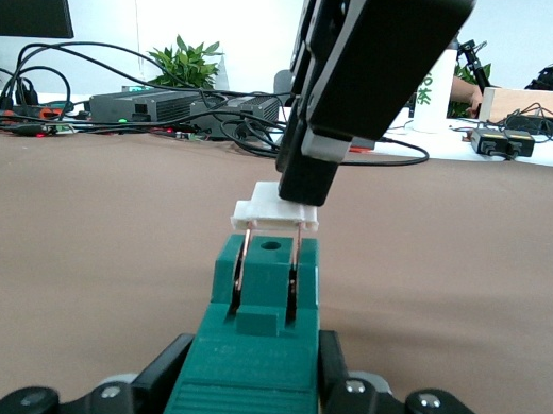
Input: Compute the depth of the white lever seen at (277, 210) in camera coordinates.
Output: 19.1 cm
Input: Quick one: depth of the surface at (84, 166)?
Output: 47.5 cm
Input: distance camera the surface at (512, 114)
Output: 99.4 cm
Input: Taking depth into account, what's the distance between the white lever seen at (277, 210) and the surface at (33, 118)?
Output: 64.9 cm
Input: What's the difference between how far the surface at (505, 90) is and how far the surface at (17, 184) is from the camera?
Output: 68.3 cm
